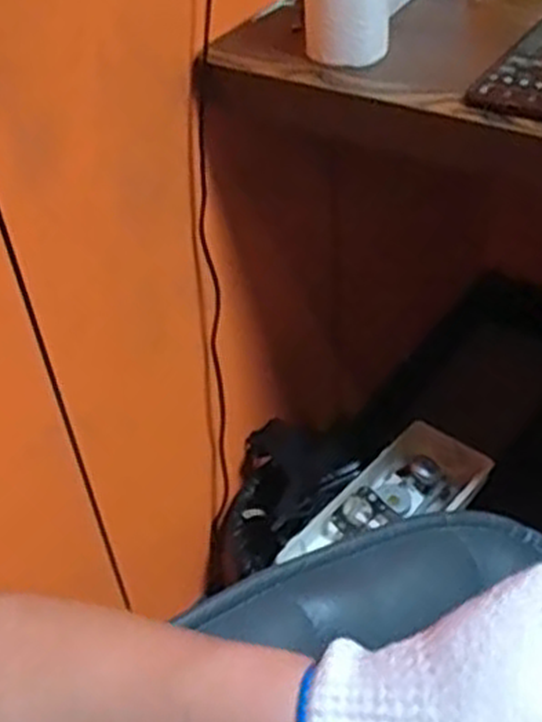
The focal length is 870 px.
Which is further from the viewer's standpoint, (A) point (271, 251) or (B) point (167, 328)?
(A) point (271, 251)

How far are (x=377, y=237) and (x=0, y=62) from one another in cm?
56.7

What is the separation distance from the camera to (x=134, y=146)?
0.668 metres

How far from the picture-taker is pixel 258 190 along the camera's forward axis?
0.808m

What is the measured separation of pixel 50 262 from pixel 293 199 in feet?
0.965

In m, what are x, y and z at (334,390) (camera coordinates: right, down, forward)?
(0.085, 0.040, 1.167)

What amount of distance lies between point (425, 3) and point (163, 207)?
0.277 metres

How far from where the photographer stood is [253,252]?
2.797 feet

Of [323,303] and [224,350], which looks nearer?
[224,350]

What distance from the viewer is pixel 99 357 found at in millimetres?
722

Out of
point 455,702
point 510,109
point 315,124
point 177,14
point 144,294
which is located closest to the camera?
point 455,702

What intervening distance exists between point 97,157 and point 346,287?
0.455 m

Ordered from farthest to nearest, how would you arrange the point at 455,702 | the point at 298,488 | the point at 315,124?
the point at 298,488 > the point at 315,124 > the point at 455,702

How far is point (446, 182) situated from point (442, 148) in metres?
0.055

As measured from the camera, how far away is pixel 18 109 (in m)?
0.570

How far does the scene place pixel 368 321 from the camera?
111.6 cm

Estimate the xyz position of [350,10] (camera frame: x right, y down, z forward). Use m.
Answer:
(0.057, -0.250, 0.629)

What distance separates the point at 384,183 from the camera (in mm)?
980

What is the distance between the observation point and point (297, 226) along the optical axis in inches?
35.12

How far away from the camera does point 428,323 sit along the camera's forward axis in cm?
123.1

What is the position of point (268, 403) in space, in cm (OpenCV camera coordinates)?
(-0.4, 5.0, 102.5)

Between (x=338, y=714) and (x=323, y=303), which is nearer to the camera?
(x=338, y=714)

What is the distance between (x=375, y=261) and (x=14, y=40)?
0.583 metres
